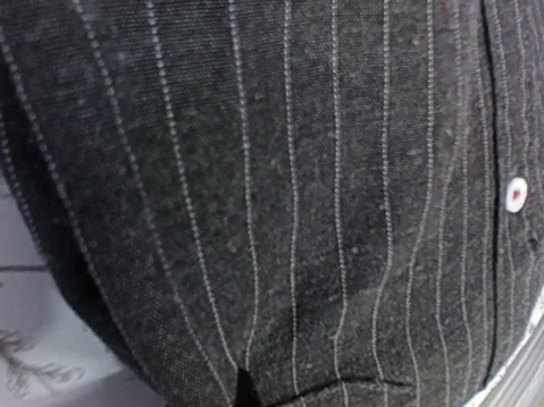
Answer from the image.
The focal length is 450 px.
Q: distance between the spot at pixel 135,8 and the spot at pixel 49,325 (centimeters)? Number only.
6.2

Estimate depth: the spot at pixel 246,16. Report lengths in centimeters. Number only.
7.0

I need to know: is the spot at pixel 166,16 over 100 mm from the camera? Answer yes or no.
no

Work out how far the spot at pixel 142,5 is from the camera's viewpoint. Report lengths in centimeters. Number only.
5.9

